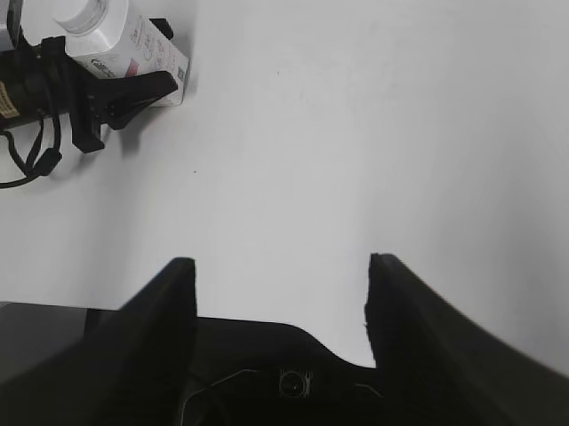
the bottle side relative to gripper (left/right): Left
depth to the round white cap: 33.5 cm
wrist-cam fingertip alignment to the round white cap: 15.0 cm to the left, then 5.9 cm up
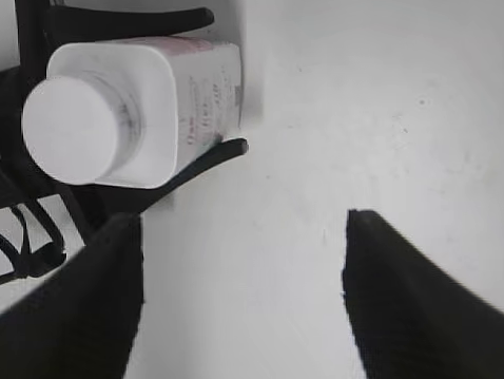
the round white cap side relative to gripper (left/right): Left
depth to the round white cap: 17.6 cm
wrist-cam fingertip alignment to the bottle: 3.9 cm to the left, then 1.0 cm up
